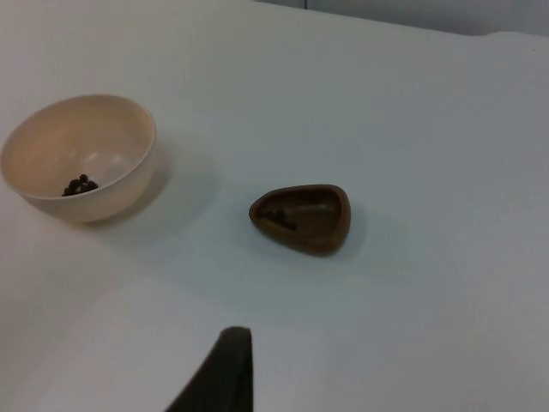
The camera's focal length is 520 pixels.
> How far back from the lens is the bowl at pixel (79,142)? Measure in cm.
56.0 cm
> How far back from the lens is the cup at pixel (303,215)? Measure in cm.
50.0 cm
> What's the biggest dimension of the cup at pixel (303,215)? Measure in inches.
3.6 in
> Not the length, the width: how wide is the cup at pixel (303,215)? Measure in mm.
65 mm
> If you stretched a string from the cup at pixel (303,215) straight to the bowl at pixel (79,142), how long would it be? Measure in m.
0.255 m
